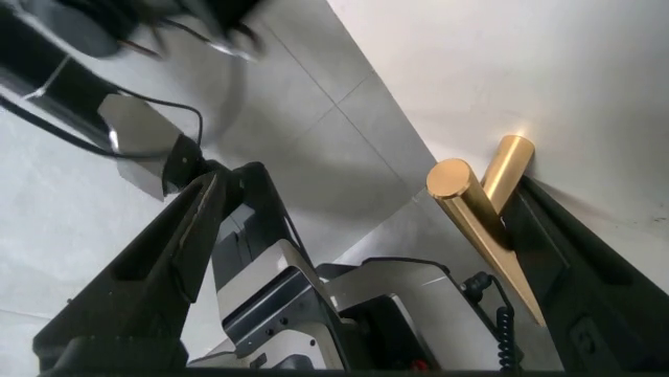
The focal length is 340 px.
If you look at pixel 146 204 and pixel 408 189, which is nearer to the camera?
pixel 146 204

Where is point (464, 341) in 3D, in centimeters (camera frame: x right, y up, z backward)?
(20.5, -23.9, -52.7)

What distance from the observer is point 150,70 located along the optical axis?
584 millimetres

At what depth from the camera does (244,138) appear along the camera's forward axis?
2.339 ft

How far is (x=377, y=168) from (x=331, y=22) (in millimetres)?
377

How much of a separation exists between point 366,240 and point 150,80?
736 millimetres

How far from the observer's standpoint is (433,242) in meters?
0.909

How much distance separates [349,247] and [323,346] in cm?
69.1

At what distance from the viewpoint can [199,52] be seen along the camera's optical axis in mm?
582

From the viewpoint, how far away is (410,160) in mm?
873

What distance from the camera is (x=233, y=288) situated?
1.538 ft

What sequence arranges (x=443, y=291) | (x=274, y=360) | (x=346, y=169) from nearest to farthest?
(x=274, y=360) < (x=443, y=291) < (x=346, y=169)

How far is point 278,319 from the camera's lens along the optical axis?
45.2 cm

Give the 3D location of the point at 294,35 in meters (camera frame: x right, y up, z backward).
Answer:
(-0.068, 0.269, -0.596)

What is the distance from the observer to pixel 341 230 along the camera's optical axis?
1006mm

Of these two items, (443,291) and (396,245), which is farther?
(396,245)

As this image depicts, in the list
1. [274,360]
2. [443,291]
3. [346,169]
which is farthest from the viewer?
[346,169]

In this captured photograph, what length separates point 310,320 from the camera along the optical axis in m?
0.437

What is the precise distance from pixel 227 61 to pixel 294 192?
14.01 inches

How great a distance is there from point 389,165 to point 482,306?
1.339 ft

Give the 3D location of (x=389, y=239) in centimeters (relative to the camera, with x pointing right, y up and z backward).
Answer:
(16.9, -15.2, -101.7)

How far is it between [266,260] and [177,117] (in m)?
0.360

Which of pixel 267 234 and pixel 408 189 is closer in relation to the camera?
pixel 267 234
